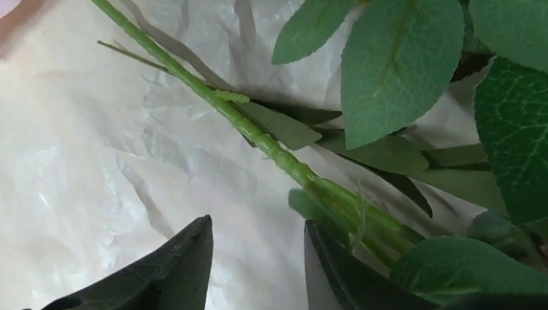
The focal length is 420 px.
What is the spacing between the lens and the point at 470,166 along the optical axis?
0.418 feet

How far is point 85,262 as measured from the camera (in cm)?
21.5

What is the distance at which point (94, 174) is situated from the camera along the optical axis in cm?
20.7

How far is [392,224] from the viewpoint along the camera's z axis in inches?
5.49

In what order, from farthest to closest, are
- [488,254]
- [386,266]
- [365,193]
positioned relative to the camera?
[365,193]
[386,266]
[488,254]

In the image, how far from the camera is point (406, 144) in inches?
5.26

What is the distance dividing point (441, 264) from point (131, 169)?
5.62 inches

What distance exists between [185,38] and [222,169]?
0.185 ft

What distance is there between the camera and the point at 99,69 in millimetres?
198

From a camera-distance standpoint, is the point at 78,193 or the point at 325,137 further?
the point at 78,193

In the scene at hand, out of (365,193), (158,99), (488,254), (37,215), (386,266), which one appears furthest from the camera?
(37,215)

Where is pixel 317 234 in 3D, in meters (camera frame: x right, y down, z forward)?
(0.013, 0.023, 0.120)

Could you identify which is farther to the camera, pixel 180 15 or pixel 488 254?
pixel 180 15

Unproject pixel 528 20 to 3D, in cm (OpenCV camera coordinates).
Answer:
(5.2, -2.7, 8.5)

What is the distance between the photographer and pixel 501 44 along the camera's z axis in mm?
86

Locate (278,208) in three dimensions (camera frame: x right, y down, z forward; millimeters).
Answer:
(2, 23, 176)

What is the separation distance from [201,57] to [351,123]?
3.40 inches

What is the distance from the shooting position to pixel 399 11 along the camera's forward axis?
0.10 m

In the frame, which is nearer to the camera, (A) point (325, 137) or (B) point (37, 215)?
(A) point (325, 137)

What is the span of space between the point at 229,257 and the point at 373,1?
0.12 meters

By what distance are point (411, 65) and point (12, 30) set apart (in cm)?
21.7

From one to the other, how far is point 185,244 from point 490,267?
0.269 ft

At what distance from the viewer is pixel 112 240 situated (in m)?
0.21
